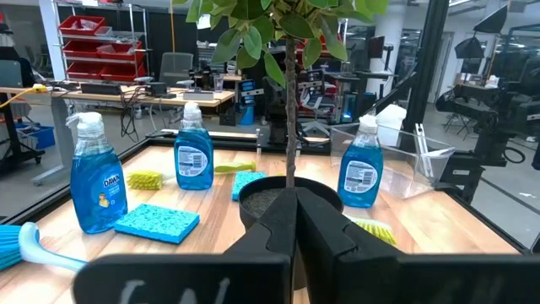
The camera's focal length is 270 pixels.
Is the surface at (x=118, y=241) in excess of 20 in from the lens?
No

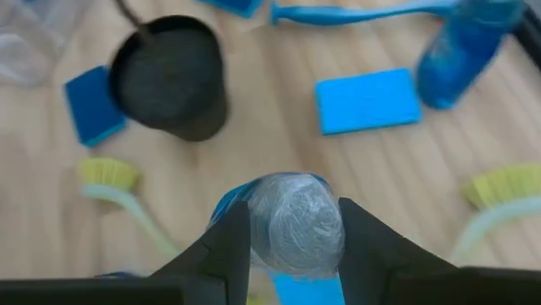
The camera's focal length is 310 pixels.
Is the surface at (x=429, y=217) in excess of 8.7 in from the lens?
Yes

